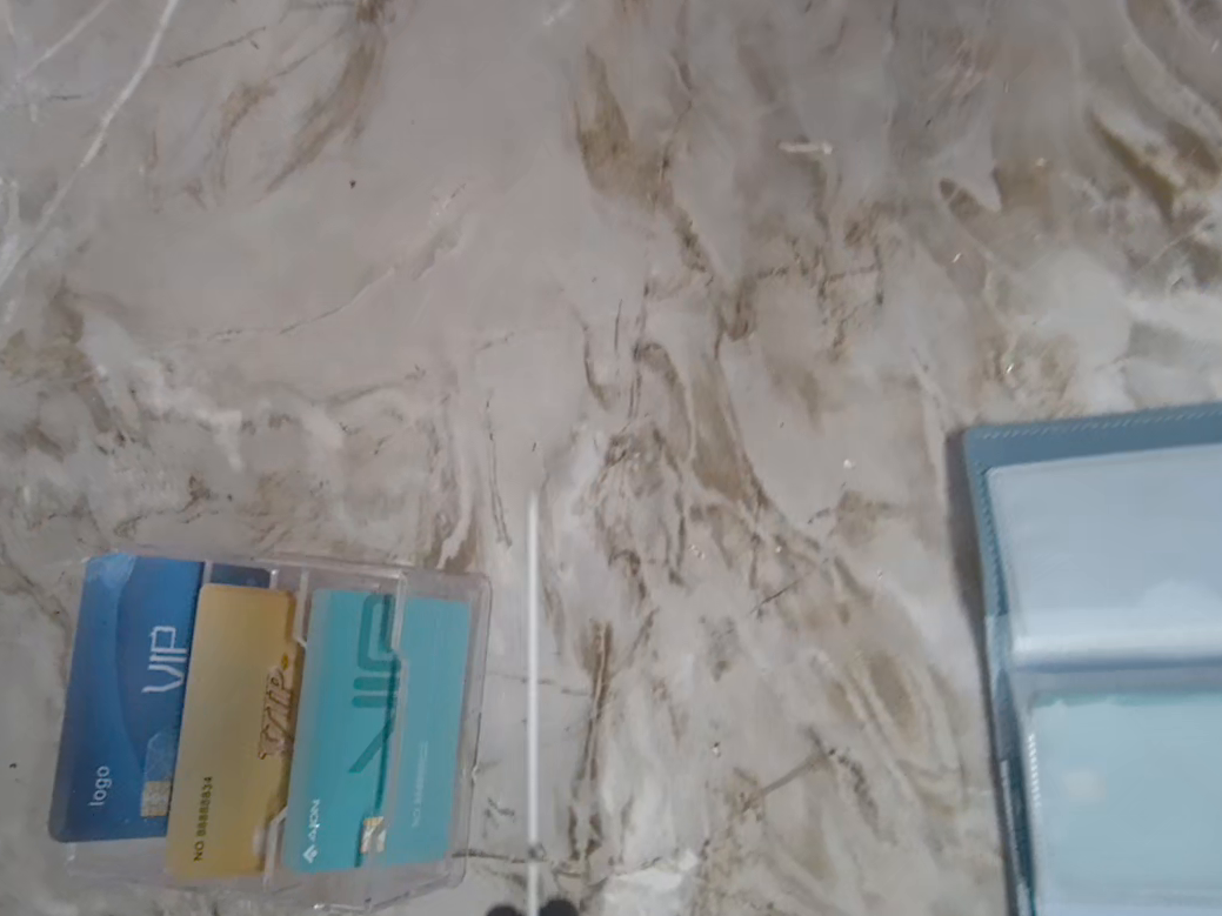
If we want the teal credit card at <381, 695> and the blue VIP card at <138, 597> less likely to touch, which way should the blue VIP card at <138, 597> be nudged sideways in the picture, left or right?
Answer:
left
An instruction says 'move ___ from the teal credit card at <381, 695> to reach the blue VIP card at <138, 597>' in the camera's view. Which word would make it wrong, right or left?
Answer:
right
